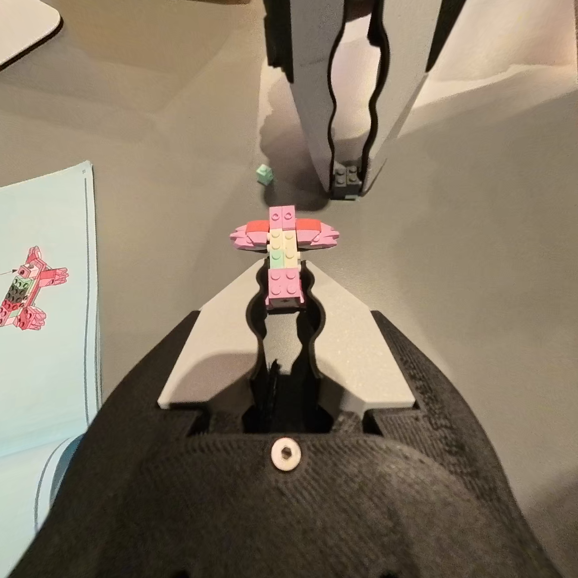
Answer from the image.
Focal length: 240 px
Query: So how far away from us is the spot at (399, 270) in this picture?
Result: ~0.155 m
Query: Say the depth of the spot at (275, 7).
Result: ~0.113 m
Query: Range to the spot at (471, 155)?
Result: ~0.180 m
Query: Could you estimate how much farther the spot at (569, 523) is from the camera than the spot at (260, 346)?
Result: ~0.032 m
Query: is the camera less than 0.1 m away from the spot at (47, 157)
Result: No
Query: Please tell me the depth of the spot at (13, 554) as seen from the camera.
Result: ~0.097 m
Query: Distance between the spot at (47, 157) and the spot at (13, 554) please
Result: ~0.252 m
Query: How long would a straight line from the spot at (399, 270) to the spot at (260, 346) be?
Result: ~0.114 m
